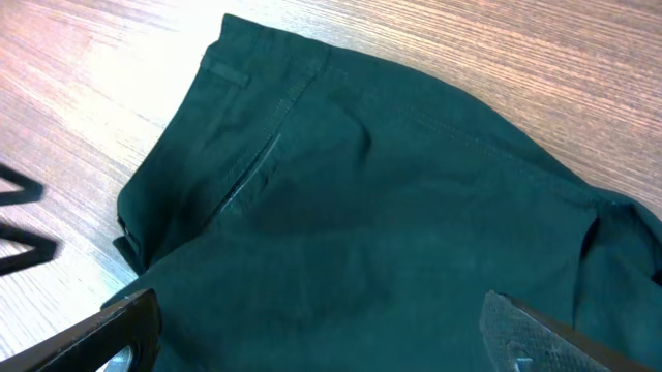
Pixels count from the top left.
(1) Need the left-right offset of the dark green garment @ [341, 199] wrt the fingertips. Use metres.
Solution: 0.010 m to the right
(2) How far away from the viewer does the dark green garment sit?
Options: 0.366 m | 0.257 m
Solution: 0.257 m
